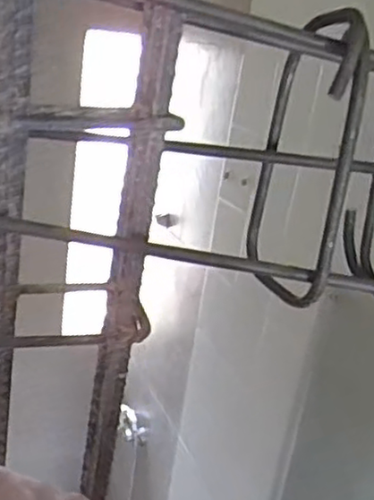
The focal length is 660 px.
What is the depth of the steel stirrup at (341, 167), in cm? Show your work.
Endpoints: (345, 6), (284, 302)
Actual size ≈ 18.2 cm
Size in pixels = √((345 - 284)² + (302 - 6)²) = 302 px
Depth = focal length × actual size / size in pixels = 660 × 18.2 / 302 = 39.8 cm
